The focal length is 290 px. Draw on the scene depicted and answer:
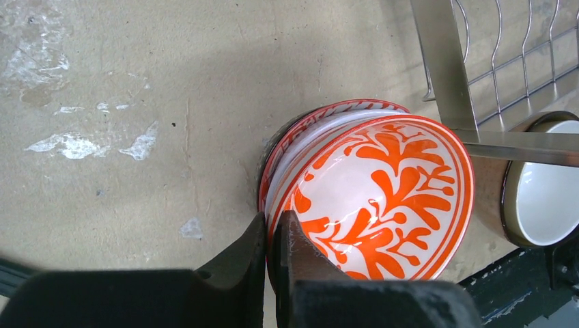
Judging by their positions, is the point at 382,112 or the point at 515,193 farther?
the point at 515,193

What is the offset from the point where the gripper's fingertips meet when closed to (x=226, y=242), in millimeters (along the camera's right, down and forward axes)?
(-46, 35, 84)

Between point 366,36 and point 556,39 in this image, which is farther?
point 556,39

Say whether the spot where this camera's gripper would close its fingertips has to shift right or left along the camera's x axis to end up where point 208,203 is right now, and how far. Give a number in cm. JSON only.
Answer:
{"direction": "left", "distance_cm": 5.7}

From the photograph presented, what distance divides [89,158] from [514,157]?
0.871ft

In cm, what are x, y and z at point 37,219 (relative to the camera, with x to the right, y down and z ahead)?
(-16.1, 3.3, 18.3)

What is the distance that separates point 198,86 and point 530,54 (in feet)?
1.182

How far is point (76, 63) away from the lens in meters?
0.177

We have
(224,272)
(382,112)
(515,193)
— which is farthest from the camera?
(515,193)

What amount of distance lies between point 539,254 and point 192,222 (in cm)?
45.1

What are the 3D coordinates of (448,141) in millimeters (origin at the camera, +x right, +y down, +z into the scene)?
(79, -13, 149)

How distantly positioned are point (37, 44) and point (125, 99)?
0.172ft

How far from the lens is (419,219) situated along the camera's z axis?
0.578 ft

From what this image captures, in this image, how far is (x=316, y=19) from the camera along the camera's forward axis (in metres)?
0.228

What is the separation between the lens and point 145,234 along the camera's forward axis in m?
0.208

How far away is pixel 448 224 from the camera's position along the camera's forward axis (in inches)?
6.61

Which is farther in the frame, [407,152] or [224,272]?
[407,152]

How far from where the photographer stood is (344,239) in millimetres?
182

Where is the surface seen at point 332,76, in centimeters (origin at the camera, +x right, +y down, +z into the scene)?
(3.1, -7.4, 24.1)

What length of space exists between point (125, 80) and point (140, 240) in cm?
11.0

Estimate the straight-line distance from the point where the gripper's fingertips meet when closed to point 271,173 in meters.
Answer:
0.023

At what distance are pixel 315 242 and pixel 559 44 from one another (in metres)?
0.389

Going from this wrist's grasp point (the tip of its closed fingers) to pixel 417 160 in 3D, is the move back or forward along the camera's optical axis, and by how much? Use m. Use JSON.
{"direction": "forward", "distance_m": 0.019}

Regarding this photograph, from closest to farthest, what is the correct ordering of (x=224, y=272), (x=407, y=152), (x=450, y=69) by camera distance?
(x=224, y=272) → (x=407, y=152) → (x=450, y=69)

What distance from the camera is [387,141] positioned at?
165mm

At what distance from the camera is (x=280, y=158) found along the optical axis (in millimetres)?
153

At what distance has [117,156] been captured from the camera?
0.635ft
